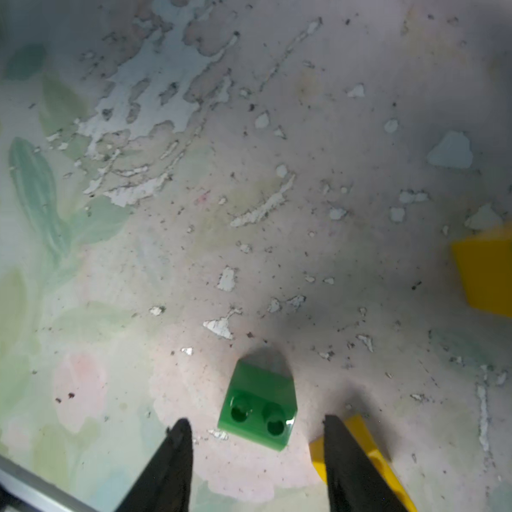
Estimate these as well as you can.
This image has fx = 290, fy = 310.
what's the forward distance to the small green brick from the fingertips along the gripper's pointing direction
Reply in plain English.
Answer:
Along the tool axis, the small green brick sits beyond the tool tip by 2.3cm.
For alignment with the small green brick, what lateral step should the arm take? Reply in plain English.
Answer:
Lining my fingers up with the small green brick takes a sideways move of 0.2cm right.
